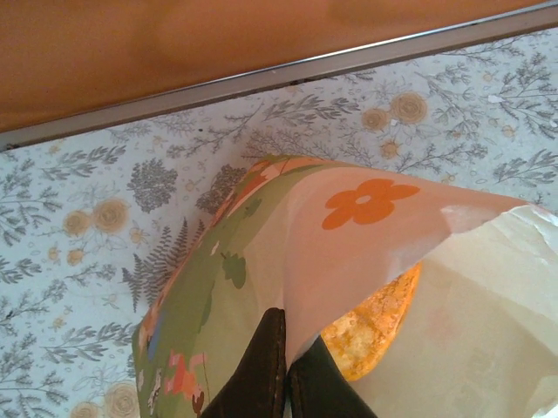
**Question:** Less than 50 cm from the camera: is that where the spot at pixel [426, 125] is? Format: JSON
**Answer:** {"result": true}

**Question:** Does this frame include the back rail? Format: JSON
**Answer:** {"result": true}

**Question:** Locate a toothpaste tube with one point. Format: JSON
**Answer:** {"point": null}

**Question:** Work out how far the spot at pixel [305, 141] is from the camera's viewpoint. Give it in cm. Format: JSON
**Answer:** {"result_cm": 38.2}

